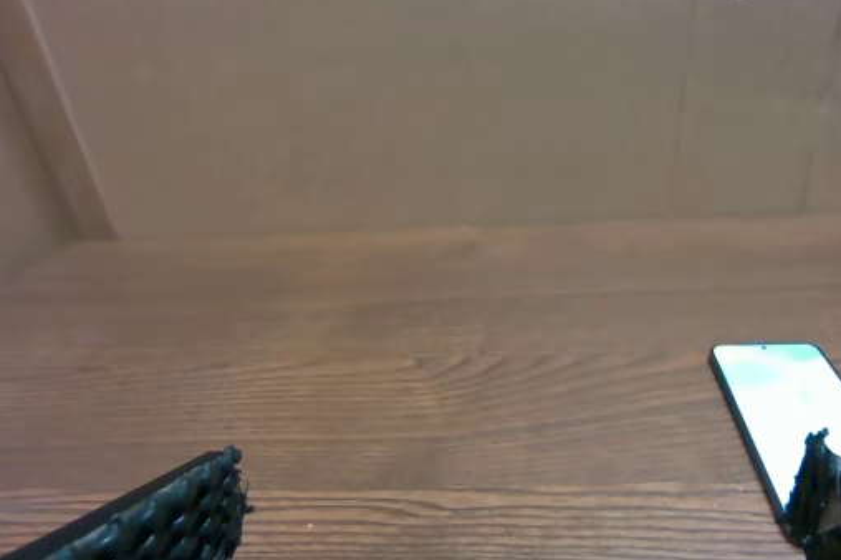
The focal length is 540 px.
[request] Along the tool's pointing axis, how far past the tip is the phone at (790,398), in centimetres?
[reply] Approximately 20.2 cm.
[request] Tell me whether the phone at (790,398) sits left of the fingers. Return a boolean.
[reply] False
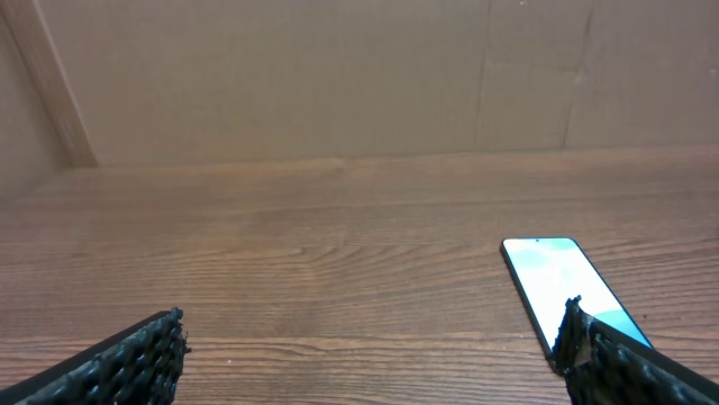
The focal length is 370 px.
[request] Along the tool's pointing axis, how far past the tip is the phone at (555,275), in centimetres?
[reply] Approximately 20.2 cm.
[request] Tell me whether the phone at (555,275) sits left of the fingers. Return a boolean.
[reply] False
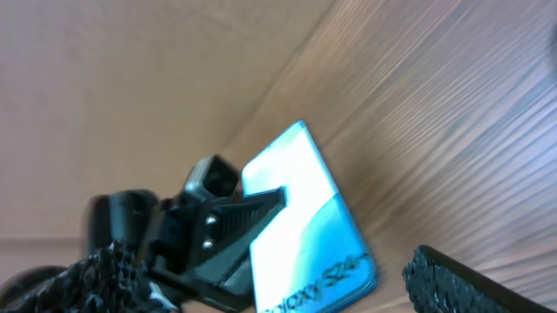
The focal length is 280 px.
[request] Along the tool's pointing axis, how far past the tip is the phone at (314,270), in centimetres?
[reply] Approximately 3.7 cm.
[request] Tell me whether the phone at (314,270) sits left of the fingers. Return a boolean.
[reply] False
